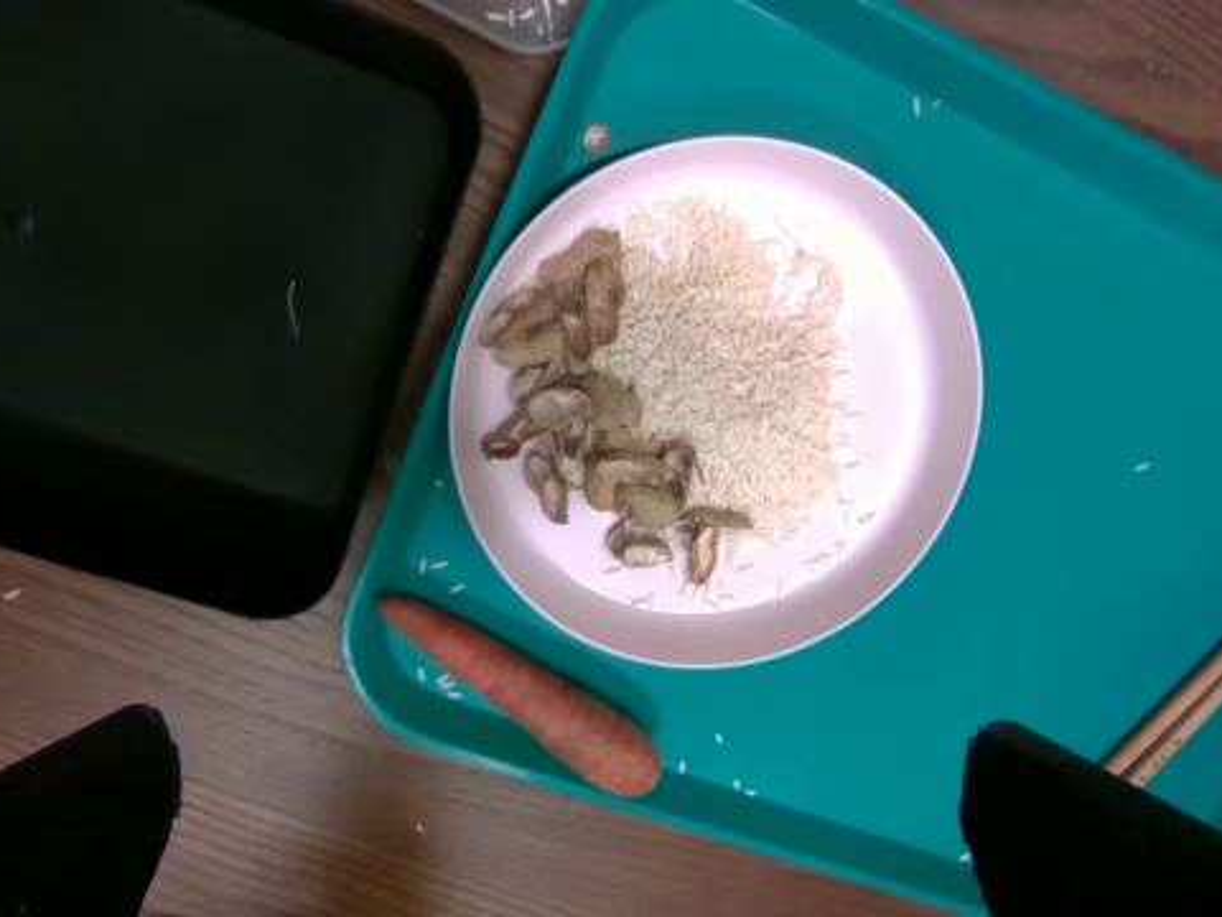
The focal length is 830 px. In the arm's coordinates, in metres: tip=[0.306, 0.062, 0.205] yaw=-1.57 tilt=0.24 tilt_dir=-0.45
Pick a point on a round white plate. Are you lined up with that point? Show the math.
Round white plate: pixel (787, 594)
Spot straight below the gripper: (510, 418)
Offset right in the picture: about 0.107 m
Offset up in the picture: about -0.072 m
Picture right, in the arm's axes = (cos(yaw), sin(yaw)) = (cos(-1.57), sin(-1.57)) = (0.001, -1.000)
Picture up, in the arm's axes = (-sin(yaw), cos(yaw)) = (1.000, 0.001)
Move = offset right * picture right + offset up * picture up = 0.107 * (0.001, -1.000) + (-0.072) * (1.000, 0.001) = (-0.072, -0.107) m
Goal = tip + move = (0.306, 0.062) + (-0.072, -0.107) = (0.234, -0.045) m
Distance to move = sqrt((-0.072)^2 + (-0.107)^2) = 0.129 m
Lined up (within 0.02 m)? 0.129 >= 0.02, so no
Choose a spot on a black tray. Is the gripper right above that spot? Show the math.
Black tray: pixel (70, 174)
Spot straight below the gripper: (510, 418)
Offset right in the picture: about -0.140 m
Offset up in the picture: about 0.080 m
Picture right, in the arm's axes = (cos(yaw), sin(yaw)) = (cos(-1.57), sin(-1.57)) = (0.001, -1.000)
Picture up, in the arm's axes = (-sin(yaw), cos(yaw)) = (1.000, 0.001)
Move = offset right * picture right + offset up * picture up = -0.140 * (0.001, -1.000) + 0.080 * (1.000, 0.001) = (0.080, 0.140) m
Goal = tip + move = (0.306, 0.062) + (0.080, 0.140) = (0.386, 0.202) m
Distance to move = sqrt(0.080^2 + 0.140^2) = 0.161 m
Lined up (within 0.02 m)? 0.161 >= 0.02, so no
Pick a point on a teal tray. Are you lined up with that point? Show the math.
Teal tray: pixel (1185, 319)
Spot straight below the gripper: (510, 418)
Offset right in the picture: about 0.258 m
Offset up in the picture: about 0.035 m
Picture right, in the arm's axes = (cos(yaw), sin(yaw)) = (cos(-1.57), sin(-1.57)) = (0.001, -1.000)
Picture up, in the arm's axes = (-sin(yaw), cos(yaw)) = (1.000, 0.001)
Move = offset right * picture right + offset up * picture up = 0.258 * (0.001, -1.000) + 0.035 * (1.000, 0.001) = (0.035, -0.258) m
Goal = tip + move = (0.306, 0.062) + (0.035, -0.258) = (0.341, -0.196) m
Distance to move = sqrt(0.035^2 + (-0.258)^2) = 0.260 m
Lined up (within 0.02 m)? 0.260 >= 0.02, so no
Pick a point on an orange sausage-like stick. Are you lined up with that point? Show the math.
Orange sausage-like stick: pixel (596, 739)
Spot straight below the gripper: (510, 418)
Offset right in the picture: about 0.031 m
Offset up in the picture: about -0.120 m
Picture right, in the arm's axes = (cos(yaw), sin(yaw)) = (cos(-1.57), sin(-1.57)) = (0.001, -1.000)
Picture up, in the arm's axes = (-sin(yaw), cos(yaw)) = (1.000, 0.001)
Move = offset right * picture right + offset up * picture up = 0.031 * (0.001, -1.000) + (-0.120) * (1.000, 0.001) = (-0.120, -0.031) m
Goal = tip + move = (0.306, 0.062) + (-0.120, -0.031) = (0.186, 0.031) m
Distance to move = sqrt((-0.120)^2 + (-0.031)^2) = 0.124 m
Lined up (within 0.02 m)? 0.124 >= 0.02, so no
